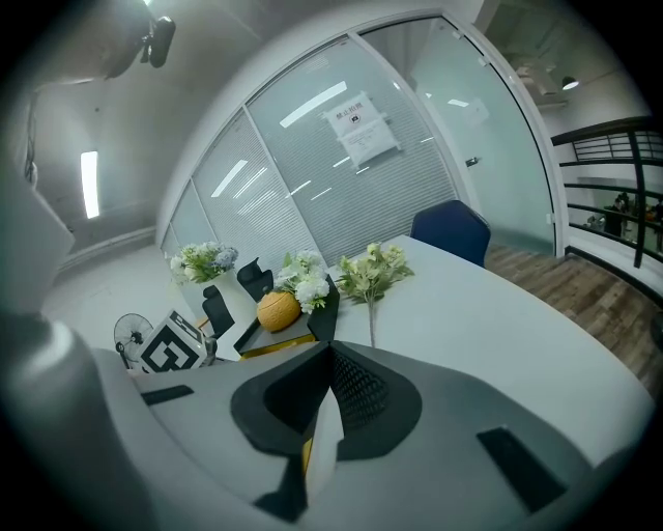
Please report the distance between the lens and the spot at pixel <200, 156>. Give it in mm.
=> Approximately 1259mm
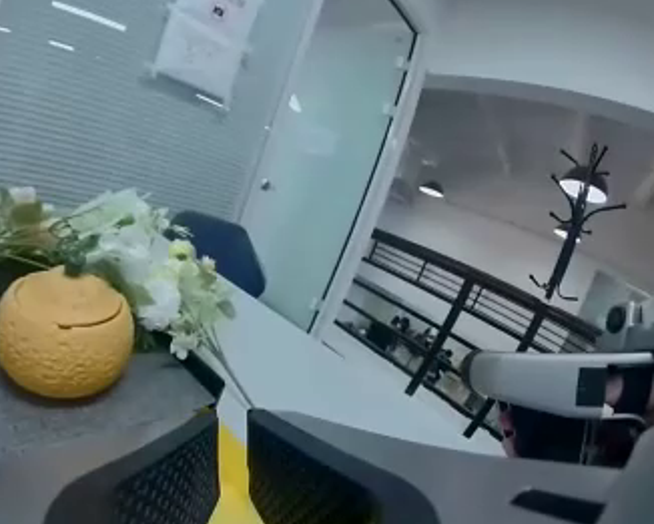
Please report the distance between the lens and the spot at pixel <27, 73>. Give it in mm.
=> Approximately 499mm
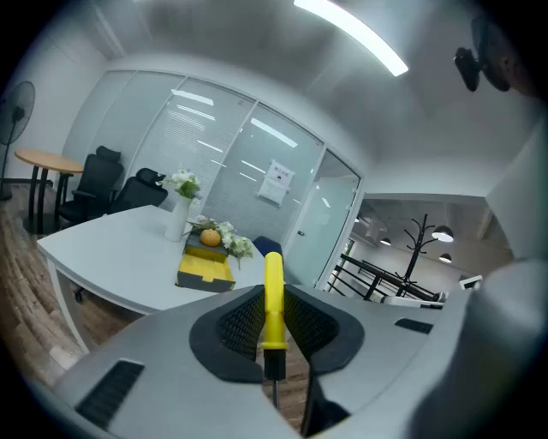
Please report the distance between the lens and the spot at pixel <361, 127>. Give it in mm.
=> Approximately 1850mm
